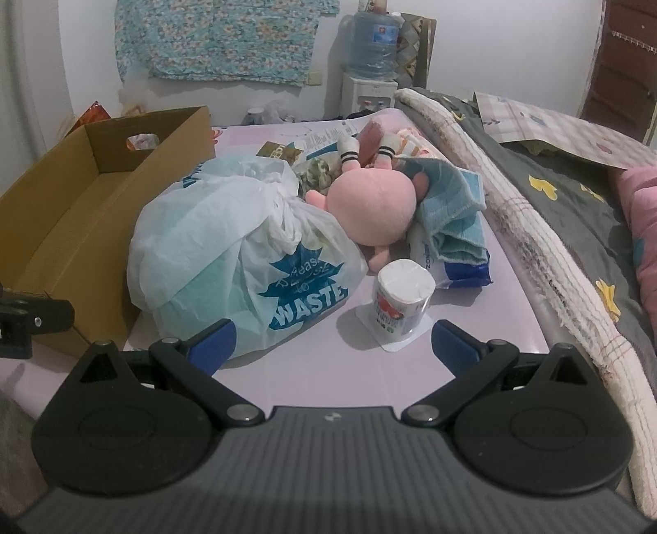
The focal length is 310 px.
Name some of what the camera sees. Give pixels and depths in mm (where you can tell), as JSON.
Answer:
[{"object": "bag", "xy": [238, 255]}, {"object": "white jar", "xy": [405, 304], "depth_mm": 250}, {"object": "rolled blanket", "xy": [534, 230]}, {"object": "doll", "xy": [374, 201], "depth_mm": 315}, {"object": "box", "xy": [82, 206], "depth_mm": 412}]

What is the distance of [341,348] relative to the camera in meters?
0.288

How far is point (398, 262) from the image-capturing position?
0.275 metres

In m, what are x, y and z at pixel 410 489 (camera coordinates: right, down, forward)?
(0.012, 0.036, 0.038)

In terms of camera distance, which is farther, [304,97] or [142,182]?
[304,97]

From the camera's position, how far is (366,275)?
34.0 cm

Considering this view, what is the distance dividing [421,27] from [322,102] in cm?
82.2

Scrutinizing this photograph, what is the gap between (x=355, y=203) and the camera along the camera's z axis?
0.316 m

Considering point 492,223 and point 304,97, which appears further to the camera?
point 304,97

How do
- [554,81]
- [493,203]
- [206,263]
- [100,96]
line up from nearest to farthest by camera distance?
[206,263] < [493,203] < [100,96] < [554,81]

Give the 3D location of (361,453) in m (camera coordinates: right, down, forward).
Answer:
(0.005, 0.034, 0.048)

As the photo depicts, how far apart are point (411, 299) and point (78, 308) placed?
0.275 meters

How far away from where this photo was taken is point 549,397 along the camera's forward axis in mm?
54

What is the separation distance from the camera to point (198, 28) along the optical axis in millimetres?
1217

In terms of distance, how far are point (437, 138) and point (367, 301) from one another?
0.423m

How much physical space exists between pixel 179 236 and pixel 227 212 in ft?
0.141

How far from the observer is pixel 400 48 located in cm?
147.2

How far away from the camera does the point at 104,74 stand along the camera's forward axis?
1.173m
